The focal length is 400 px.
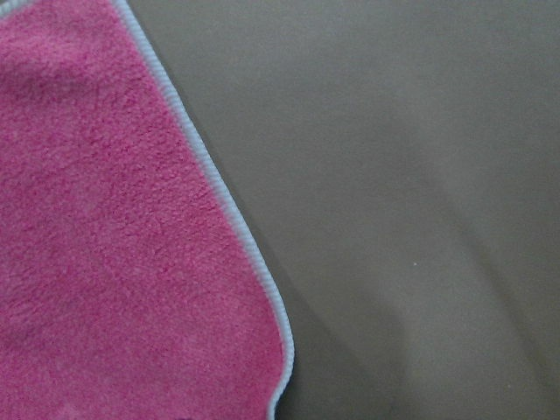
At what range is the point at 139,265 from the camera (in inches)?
7.17

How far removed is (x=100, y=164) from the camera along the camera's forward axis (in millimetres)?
182

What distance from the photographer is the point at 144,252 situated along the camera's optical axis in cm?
18.2

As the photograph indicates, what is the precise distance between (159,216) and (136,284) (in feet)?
0.107

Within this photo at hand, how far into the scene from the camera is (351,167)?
17.6 cm

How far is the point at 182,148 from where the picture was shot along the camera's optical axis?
18.0cm

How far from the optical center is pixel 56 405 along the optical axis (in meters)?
0.186

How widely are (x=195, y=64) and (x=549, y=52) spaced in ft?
0.499

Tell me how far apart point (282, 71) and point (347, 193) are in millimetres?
61

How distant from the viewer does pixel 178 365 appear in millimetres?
183

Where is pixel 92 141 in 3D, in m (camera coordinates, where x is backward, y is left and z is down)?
(-0.182, 0.085, -0.030)

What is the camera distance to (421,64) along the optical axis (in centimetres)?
17.3

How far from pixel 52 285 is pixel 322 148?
0.452 feet

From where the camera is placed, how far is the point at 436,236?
175mm

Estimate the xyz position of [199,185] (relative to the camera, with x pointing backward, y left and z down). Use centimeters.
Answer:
(-18.0, 3.6, -1.0)

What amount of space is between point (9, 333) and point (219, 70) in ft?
0.508

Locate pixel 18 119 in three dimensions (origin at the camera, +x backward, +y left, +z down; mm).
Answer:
(-183, 119, -41)

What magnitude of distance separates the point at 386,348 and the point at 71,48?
0.637ft
